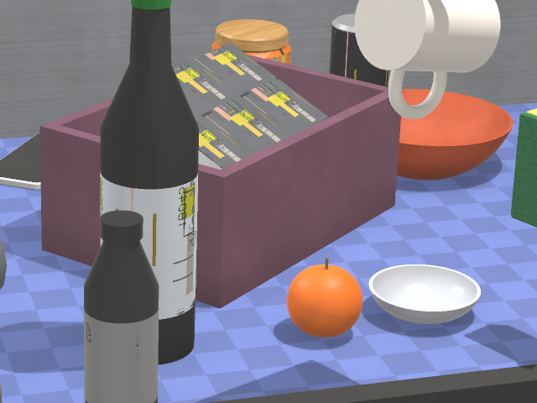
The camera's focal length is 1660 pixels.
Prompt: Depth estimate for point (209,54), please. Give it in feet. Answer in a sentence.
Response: Point (209,54) sits about 5.2 feet away.

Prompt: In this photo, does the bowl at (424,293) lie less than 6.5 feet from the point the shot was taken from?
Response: Yes

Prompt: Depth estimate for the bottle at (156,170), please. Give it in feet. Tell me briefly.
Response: Maybe 4.1 feet.

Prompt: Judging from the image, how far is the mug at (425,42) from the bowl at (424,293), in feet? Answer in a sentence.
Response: They're about 1.2 feet apart.

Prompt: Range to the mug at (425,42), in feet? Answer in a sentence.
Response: It's 3.8 feet away.

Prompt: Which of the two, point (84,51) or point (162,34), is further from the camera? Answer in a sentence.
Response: Point (84,51) is more distant.

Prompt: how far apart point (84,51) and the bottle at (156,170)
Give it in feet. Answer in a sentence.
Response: That's roughly 2.9 feet.

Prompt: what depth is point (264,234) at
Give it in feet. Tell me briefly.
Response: Somewhere near 4.7 feet.

